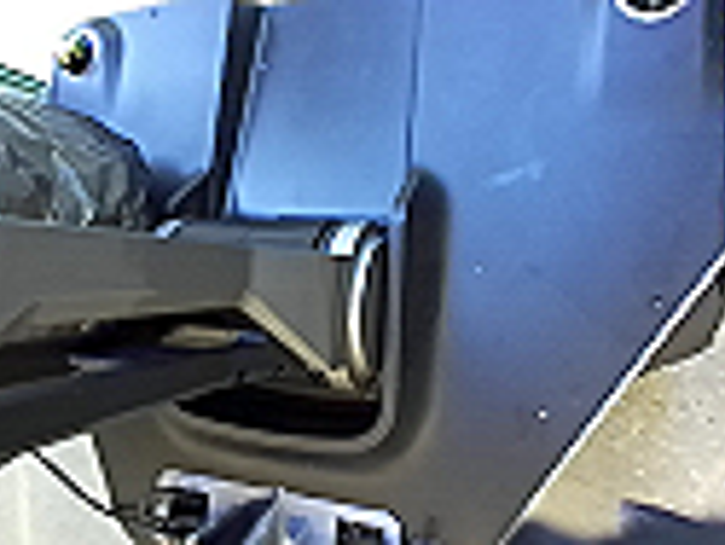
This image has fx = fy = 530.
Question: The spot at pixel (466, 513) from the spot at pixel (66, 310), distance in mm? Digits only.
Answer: 305

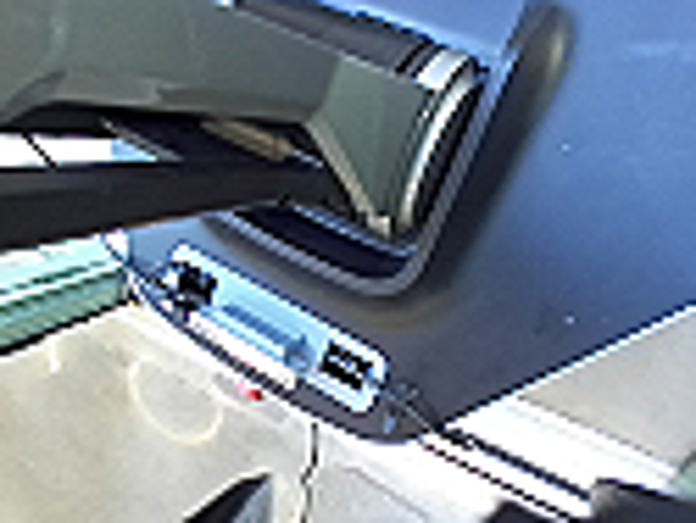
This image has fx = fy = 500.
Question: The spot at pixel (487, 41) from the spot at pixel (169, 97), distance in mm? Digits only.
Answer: 262

